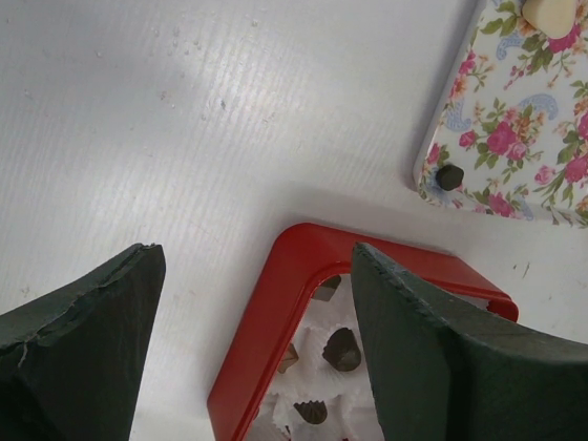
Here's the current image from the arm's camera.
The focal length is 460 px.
<question>How far forward of the tool tip is the red box seen at (309, 257), along the tool axis? (Unit: centimeters) Number only.</question>
<answer>6.7</answer>
<question>State whether the tray seen at (557, 105) appears left or right of the gripper.</question>
<answer>right</answer>
<question>If the gripper were to line up with the red box seen at (309, 257), would it shift left or right?</question>
<answer>right</answer>
